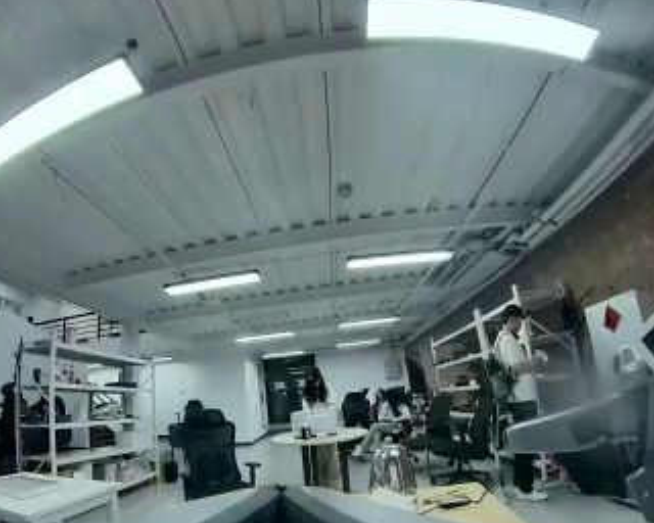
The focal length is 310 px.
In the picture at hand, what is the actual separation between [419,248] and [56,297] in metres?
4.65

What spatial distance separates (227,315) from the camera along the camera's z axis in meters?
4.54

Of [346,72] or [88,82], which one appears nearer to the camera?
[88,82]

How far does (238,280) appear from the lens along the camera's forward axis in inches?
127.65

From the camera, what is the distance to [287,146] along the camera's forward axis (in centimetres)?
221.8

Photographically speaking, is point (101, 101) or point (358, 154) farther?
point (358, 154)

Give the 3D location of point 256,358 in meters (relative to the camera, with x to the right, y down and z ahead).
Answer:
(-1.217, 1.677, 5.070)

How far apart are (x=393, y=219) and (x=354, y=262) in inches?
23.25

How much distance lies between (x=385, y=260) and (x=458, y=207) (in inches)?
38.19

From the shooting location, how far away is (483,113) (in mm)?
2153

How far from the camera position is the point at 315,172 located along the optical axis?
99.82 inches

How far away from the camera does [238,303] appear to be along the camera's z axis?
14.895ft

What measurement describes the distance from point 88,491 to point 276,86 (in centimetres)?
237.4

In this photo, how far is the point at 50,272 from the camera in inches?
108.72

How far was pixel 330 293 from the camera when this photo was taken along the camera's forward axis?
4699 mm

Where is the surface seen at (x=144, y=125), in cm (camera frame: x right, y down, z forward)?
(-110.7, -92.1, 174.5)

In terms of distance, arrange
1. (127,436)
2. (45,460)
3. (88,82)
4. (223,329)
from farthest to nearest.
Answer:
(223,329) → (127,436) → (45,460) → (88,82)

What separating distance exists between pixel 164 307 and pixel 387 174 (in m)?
3.81

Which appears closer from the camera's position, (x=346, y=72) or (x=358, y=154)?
(x=346, y=72)

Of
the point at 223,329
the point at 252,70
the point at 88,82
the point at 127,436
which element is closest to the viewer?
the point at 88,82

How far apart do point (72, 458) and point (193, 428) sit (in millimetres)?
1519

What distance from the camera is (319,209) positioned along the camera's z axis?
118.05 inches

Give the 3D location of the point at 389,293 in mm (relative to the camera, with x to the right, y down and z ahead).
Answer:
(973, 472, 4816)
